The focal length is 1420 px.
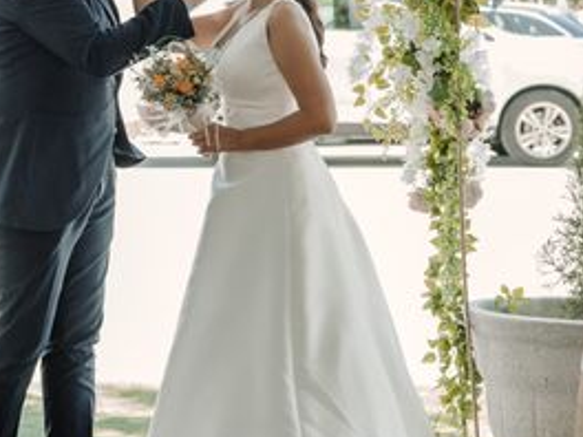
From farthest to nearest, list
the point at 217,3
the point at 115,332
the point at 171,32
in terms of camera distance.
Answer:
the point at 217,3 > the point at 115,332 > the point at 171,32

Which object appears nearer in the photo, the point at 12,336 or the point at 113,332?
the point at 12,336

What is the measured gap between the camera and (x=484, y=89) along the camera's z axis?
16.5ft

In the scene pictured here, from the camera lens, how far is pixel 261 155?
4.49 meters

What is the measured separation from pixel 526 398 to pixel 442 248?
59cm

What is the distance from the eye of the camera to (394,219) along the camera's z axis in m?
11.5

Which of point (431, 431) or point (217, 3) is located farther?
point (217, 3)

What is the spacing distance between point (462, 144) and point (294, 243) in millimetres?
907

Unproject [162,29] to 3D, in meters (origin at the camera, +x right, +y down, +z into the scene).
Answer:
(-0.38, -0.56, 4.19)

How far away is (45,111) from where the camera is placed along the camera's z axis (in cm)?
434

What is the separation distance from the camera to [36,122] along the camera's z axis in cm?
433

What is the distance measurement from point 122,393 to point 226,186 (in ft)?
7.42

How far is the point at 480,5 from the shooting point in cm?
505

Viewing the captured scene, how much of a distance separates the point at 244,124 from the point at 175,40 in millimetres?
364

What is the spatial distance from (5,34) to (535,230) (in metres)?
7.06

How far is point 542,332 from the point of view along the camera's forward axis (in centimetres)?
480

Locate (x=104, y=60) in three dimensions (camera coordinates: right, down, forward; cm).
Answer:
(-55, -47, 418)

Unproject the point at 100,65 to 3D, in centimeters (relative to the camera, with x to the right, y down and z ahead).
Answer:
(-57, -46, 419)

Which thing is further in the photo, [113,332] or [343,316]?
[113,332]

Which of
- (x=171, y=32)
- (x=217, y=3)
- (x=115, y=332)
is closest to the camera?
(x=171, y=32)

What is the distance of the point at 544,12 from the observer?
51.8ft

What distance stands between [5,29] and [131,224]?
714 cm

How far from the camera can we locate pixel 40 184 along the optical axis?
4.32m
